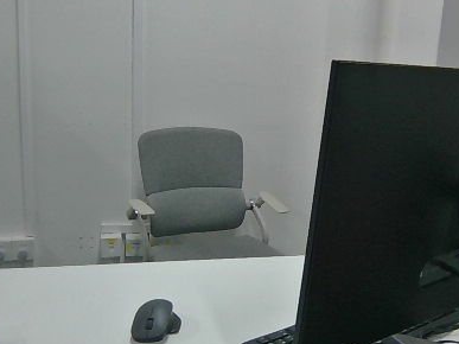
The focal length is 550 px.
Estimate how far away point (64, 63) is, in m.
2.17
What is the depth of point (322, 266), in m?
0.55
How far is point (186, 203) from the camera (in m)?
2.21
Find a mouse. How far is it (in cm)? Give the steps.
Position in the image: (154, 322)
Endpoints: (132, 333), (172, 311)
Apparent size = sqrt((172 - 132)**2 + (333 - 311)**2) = 46 px
Actual size ~ 7.1 cm
Distance from the camera = focal length * actual size / apparent size = 550 * 7.1 / 46 = 84.9 cm
